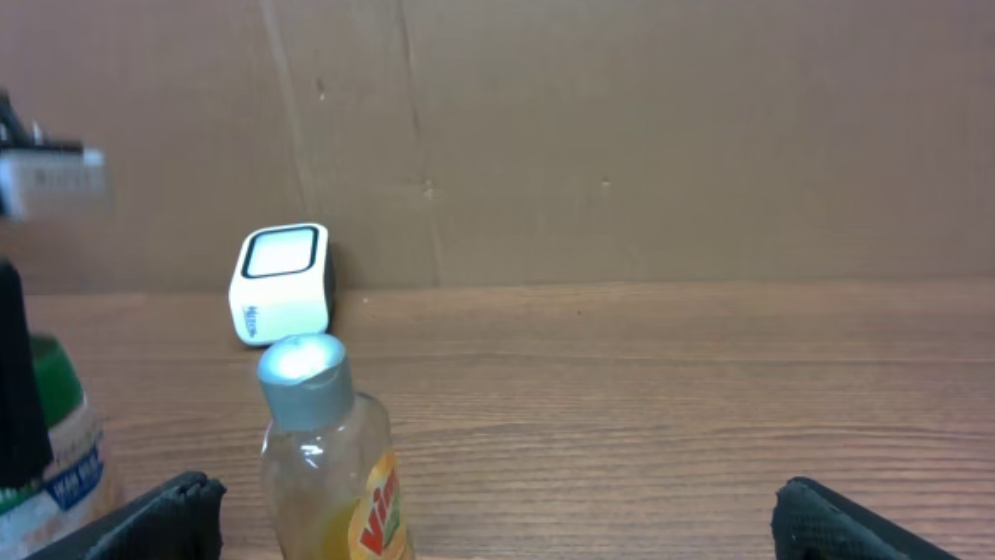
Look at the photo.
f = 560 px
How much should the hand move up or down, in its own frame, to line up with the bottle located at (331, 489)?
down: 0.076m
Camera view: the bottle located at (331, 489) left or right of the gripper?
left
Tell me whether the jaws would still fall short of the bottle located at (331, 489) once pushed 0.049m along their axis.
yep
